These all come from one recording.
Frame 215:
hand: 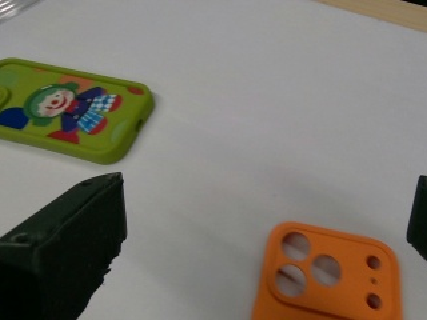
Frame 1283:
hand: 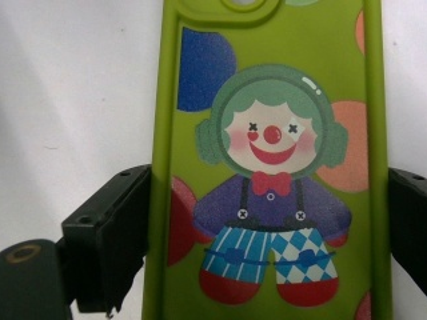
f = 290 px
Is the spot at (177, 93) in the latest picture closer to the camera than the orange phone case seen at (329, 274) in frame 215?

Yes

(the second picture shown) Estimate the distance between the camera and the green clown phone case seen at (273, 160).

Roughly 3.2 inches

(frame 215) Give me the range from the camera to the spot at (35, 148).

Roughly 9.1 inches

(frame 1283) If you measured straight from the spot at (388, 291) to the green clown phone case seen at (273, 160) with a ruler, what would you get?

Roughly 1.8 inches

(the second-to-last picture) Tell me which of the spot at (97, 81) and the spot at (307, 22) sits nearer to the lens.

The spot at (97, 81)

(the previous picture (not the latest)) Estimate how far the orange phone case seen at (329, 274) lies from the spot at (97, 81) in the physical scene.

Roughly 9.0 inches

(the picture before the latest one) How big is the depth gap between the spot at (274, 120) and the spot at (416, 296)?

Roughly 3.0 inches

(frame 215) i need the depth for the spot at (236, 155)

Roughly 8.4 inches

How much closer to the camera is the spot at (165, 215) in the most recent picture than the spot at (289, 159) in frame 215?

4.9 inches

